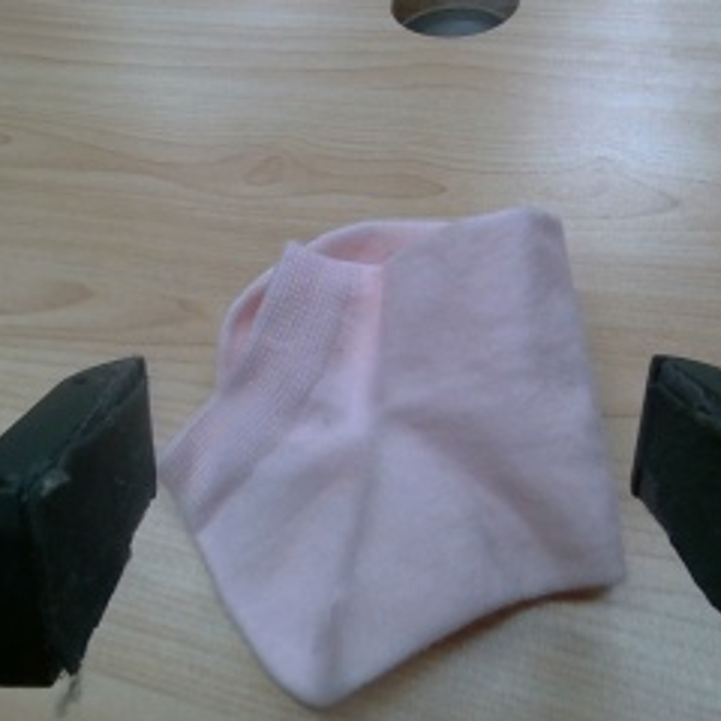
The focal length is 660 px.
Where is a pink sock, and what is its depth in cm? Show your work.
Location: (389, 479)
Edges: (191, 525), (583, 357)
Span in the image = √((583 − 191)² + (525 − 357)²) = 426 px
Actual span ≈ 9.5 cm
Distance from the camera = focal length × actual span ÷ span in the image = 660 × 9.5 ÷ 426 = 14.7 cm
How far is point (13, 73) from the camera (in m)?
0.268
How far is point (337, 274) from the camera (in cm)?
15.5
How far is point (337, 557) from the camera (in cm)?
14.0
